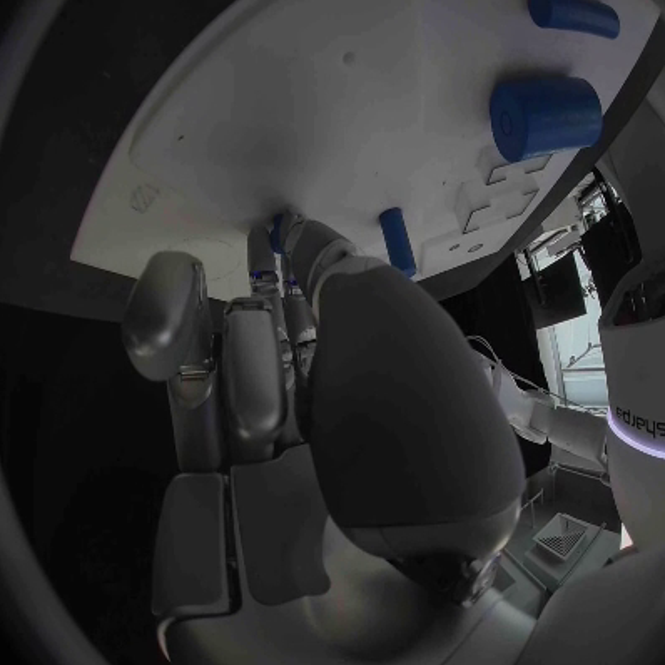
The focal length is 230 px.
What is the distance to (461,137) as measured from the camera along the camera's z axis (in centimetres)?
9.6

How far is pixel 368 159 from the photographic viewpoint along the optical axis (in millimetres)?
91

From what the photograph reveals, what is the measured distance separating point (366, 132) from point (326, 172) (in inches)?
0.97

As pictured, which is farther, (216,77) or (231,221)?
(231,221)

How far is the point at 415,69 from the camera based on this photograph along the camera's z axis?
53mm

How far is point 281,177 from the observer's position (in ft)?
0.295

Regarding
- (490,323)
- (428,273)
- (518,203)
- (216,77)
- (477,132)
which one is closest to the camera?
(216,77)

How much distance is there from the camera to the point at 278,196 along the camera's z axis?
0.101 metres

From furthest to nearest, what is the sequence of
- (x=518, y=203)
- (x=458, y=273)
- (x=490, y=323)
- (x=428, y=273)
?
(x=490, y=323) → (x=458, y=273) → (x=428, y=273) → (x=518, y=203)

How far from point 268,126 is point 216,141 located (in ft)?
0.065

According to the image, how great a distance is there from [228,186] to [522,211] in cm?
23.2

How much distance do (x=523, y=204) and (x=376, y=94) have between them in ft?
0.553

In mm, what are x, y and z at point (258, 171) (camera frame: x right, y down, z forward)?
(-33, -55, 83)

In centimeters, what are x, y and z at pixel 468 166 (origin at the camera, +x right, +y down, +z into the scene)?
(9.4, -9.1, 12.0)

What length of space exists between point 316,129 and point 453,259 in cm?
29.7

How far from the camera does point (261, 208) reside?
0.105 metres

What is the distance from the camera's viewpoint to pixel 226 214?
0.101 meters

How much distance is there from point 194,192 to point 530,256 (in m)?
1.833

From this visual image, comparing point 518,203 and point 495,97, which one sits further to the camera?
point 518,203

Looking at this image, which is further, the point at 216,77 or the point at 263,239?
the point at 263,239

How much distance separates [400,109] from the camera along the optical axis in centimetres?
6.8

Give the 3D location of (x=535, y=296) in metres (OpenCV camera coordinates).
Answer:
(1.479, -0.177, 1.217)

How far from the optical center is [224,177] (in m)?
0.080
